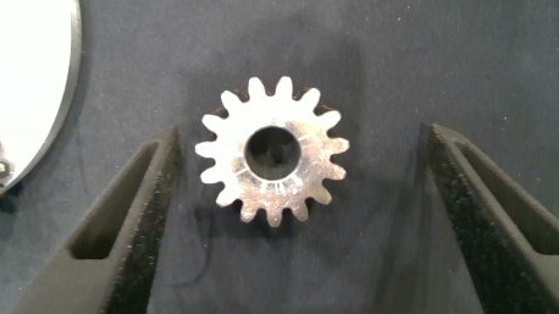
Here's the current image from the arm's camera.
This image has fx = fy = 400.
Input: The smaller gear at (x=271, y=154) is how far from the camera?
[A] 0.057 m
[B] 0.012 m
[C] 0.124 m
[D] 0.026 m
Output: C
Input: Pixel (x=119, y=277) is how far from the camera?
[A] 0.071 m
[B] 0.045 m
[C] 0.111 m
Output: A
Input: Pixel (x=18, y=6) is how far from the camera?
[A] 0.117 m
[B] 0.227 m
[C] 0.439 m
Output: A
